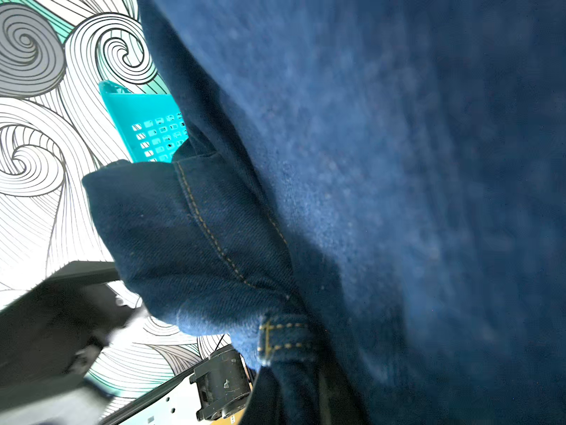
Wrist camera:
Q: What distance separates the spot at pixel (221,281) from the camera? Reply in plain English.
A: The camera is separated from the spot at pixel (221,281) by 10.0 cm.
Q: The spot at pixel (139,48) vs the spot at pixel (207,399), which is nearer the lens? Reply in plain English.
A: In this photo, of the spot at pixel (139,48) and the spot at pixel (207,399), the one closer to the camera is the spot at pixel (207,399).
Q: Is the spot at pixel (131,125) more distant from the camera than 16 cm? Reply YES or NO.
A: YES
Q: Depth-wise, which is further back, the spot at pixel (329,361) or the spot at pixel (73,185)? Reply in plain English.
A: Between the spot at pixel (329,361) and the spot at pixel (73,185), the more distant from the lens is the spot at pixel (73,185).
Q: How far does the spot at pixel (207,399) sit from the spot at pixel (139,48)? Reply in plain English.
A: The spot at pixel (139,48) and the spot at pixel (207,399) sit about 64.0 cm from each other.
